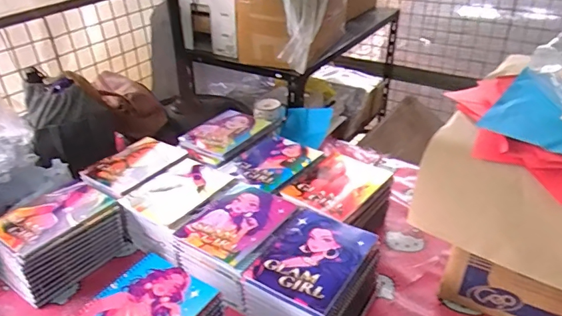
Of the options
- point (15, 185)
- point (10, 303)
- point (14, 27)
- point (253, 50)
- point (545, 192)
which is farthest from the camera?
point (253, 50)

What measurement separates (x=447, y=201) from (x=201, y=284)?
386mm

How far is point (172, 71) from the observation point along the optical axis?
1.51 m

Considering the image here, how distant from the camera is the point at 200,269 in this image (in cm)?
77.7

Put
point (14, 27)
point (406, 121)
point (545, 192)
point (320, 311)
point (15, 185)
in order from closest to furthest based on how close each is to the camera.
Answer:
1. point (545, 192)
2. point (320, 311)
3. point (15, 185)
4. point (14, 27)
5. point (406, 121)

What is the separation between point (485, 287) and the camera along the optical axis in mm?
727

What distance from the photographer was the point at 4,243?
0.75 metres

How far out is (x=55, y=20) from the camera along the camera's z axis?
3.659 feet

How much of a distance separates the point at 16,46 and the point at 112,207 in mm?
558

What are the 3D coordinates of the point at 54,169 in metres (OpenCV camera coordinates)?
(-0.519, 0.026, 0.982)

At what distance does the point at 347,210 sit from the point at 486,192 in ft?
0.87

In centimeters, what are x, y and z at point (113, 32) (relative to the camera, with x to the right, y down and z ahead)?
(-49.6, -37.2, 129.1)

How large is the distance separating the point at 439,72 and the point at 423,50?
115mm

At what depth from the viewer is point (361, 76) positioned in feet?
6.72

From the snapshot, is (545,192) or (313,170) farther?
(313,170)

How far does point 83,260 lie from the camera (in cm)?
82.7

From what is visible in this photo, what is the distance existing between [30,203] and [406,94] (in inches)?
63.98

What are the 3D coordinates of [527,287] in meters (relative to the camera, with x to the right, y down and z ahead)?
(0.382, 0.203, 0.694)

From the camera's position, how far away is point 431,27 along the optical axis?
188.2 cm

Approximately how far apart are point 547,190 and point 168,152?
75.9 cm

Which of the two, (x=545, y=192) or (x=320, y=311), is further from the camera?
(x=320, y=311)

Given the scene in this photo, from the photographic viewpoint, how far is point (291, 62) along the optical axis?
119.2 centimetres

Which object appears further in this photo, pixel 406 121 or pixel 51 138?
pixel 406 121
